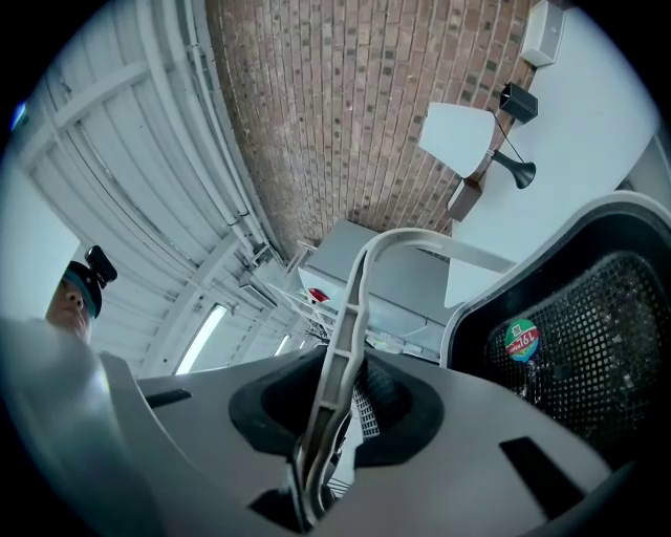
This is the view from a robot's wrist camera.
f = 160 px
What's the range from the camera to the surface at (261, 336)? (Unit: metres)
3.48 metres
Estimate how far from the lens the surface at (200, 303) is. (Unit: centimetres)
169 centimetres
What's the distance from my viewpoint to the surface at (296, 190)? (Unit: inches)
50 inches
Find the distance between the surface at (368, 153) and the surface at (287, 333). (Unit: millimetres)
4444 millimetres
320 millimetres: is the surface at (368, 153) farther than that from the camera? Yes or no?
yes
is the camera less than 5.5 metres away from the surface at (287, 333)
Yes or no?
yes
